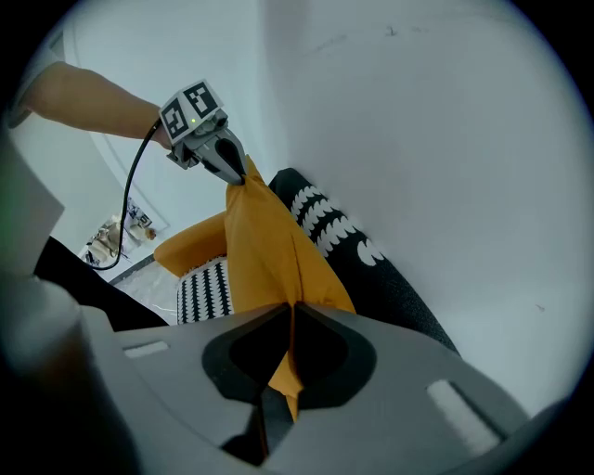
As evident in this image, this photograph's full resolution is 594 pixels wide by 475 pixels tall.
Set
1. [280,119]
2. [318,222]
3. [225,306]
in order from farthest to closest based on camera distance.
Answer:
[225,306] → [280,119] → [318,222]

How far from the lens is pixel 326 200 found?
0.996 feet

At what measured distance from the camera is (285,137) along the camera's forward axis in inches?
15.22

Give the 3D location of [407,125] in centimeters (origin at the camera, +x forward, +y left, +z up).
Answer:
(9.8, -11.5, 11.6)

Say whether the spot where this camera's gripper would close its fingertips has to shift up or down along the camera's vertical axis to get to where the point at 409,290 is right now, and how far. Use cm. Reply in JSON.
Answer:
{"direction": "down", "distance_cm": 2.3}

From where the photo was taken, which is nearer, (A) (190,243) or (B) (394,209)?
(B) (394,209)

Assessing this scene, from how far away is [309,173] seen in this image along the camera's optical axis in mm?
351

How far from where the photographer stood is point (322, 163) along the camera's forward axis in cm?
27.9

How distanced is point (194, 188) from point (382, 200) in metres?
1.24

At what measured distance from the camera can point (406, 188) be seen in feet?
0.44

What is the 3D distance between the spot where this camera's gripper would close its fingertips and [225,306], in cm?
44.2

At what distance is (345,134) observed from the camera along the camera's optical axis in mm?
185

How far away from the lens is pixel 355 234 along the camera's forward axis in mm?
235

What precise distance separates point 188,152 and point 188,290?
53.9 cm

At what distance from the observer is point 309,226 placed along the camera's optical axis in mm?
309

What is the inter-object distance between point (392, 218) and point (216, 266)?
0.61 meters

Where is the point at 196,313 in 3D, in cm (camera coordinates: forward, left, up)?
(41.9, 37.4, -28.4)

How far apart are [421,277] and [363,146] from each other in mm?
199

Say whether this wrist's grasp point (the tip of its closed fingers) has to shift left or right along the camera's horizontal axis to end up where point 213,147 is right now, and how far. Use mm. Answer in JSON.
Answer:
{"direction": "left", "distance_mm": 137}

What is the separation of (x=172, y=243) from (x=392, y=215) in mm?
719

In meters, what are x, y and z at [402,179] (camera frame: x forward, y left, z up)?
(0.136, -0.125, 0.069)

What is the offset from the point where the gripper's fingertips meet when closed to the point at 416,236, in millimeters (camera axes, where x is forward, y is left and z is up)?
(36, -155, 54)

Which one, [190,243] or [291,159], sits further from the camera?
[190,243]

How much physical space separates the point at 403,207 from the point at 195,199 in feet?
4.31

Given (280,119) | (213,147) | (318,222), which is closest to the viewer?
(213,147)

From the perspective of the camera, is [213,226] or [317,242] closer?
[317,242]

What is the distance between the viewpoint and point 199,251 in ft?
1.71
